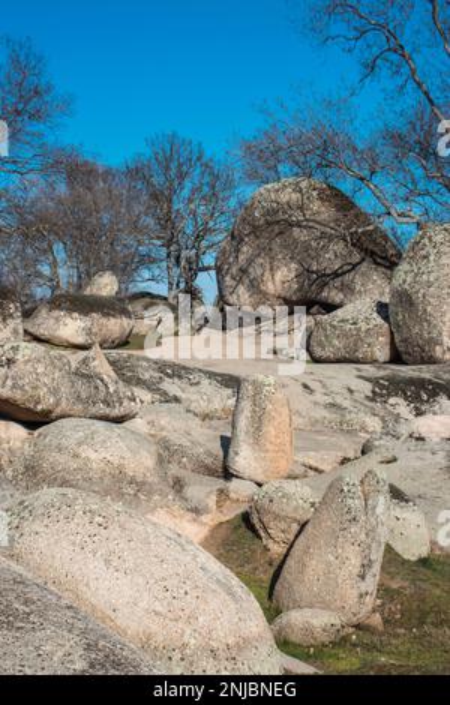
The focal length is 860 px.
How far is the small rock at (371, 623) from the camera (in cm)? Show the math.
Edges: (359, 625), (384, 625)
True size ≈ 20.1 cm
Apparent size = 384 − 359 = 25 px
Depth = focal length × true size / apparent size = 860 × 20.1 / 25 = 691.4 cm
